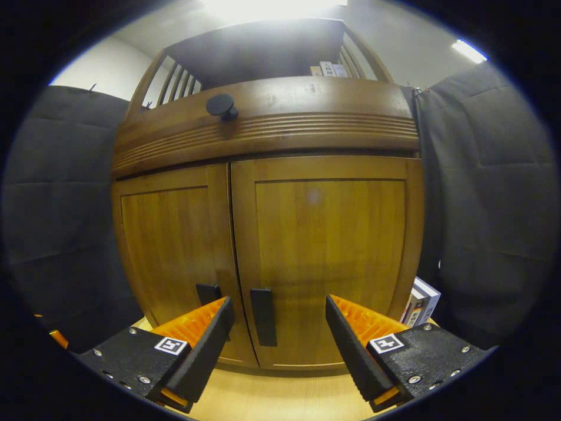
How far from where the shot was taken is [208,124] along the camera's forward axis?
0.315ft

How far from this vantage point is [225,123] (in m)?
0.094

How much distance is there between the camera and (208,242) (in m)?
0.105

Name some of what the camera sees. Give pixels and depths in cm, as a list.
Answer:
- dark round knob [222,106]: 8.0 cm
- brown wooden shoe cabinet [278,234]: 9.9 cm

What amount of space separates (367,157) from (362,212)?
3.3 cm

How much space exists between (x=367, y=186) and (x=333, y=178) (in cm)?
1.8

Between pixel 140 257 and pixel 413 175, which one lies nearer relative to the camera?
pixel 413 175

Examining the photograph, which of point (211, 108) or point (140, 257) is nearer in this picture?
point (211, 108)

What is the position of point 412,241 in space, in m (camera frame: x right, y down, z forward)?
(0.076, 0.019, 0.088)

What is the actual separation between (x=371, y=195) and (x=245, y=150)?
0.072 meters

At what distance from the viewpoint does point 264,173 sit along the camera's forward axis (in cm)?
9.6

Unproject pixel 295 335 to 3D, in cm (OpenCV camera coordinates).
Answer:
(1.1, 10.2, 10.7)

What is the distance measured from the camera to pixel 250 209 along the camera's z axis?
9.9cm

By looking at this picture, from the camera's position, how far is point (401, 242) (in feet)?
0.293

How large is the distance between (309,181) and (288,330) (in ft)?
0.367

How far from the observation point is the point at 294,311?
10.4 centimetres

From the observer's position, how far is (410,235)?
88mm
